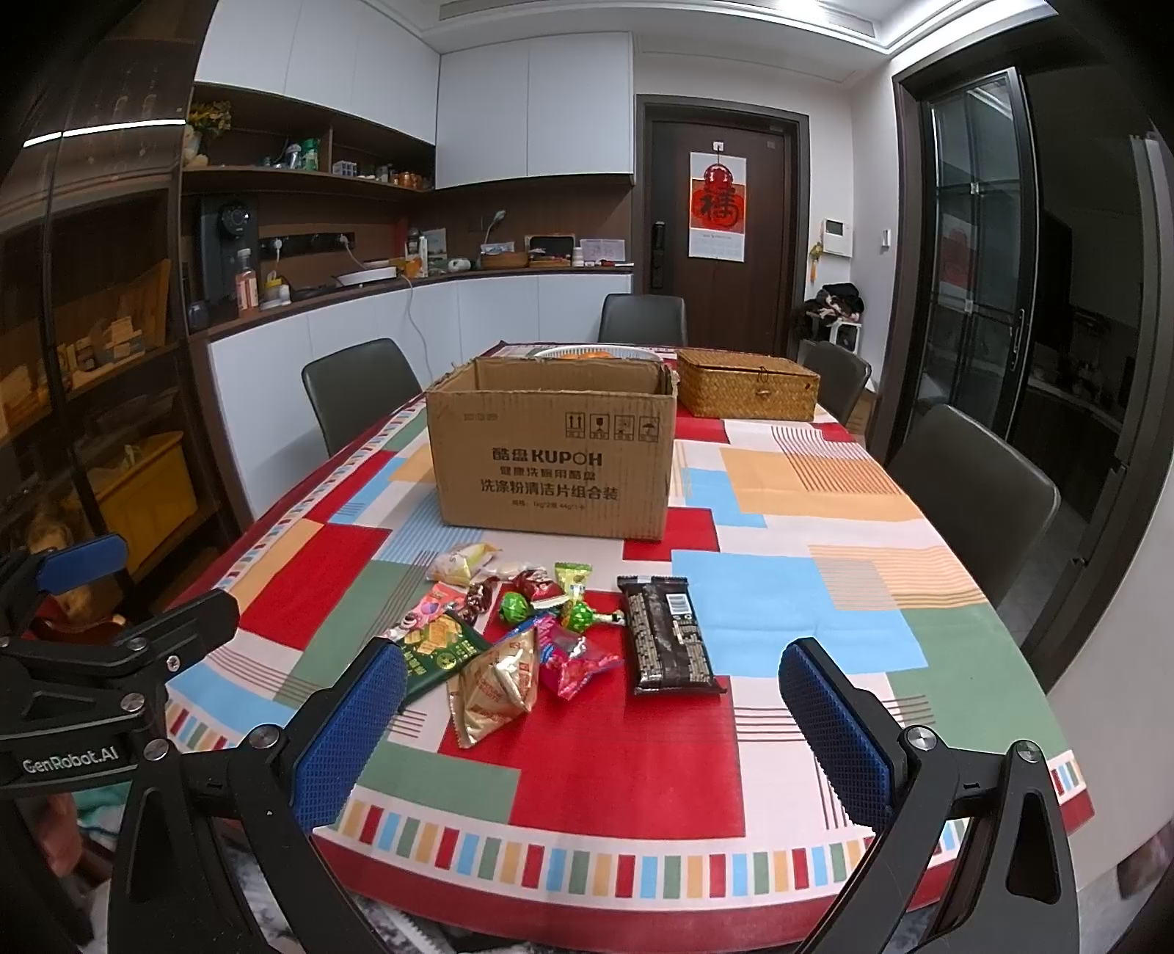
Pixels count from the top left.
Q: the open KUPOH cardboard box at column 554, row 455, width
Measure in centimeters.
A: 23.2 centimeters
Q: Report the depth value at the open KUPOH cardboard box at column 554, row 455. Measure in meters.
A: 0.411 meters
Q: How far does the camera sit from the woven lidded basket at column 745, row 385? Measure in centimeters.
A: 75.4 centimeters
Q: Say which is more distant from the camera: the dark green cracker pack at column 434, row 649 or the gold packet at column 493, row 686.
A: The dark green cracker pack
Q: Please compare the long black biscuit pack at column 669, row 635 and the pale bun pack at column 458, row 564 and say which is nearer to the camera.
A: The long black biscuit pack
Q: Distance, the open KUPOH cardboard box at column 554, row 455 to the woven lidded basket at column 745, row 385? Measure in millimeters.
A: 489 millimeters
